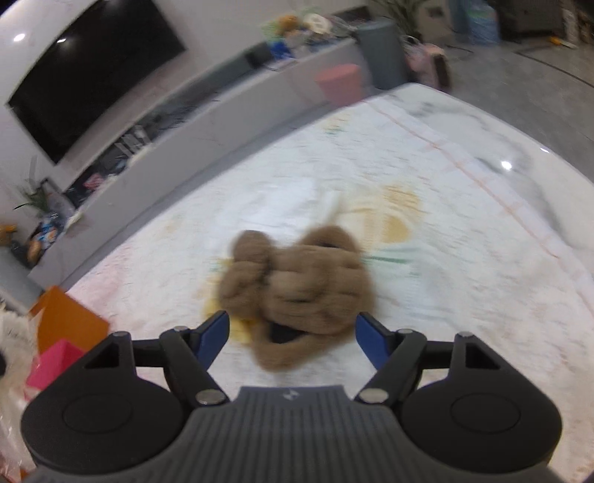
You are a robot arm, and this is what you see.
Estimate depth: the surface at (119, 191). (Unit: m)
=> 1.477 metres
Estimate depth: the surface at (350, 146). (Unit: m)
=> 0.361 metres
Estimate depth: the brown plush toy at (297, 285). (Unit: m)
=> 0.192 metres
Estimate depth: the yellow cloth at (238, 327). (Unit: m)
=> 0.236 metres
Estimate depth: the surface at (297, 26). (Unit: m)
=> 1.250 metres
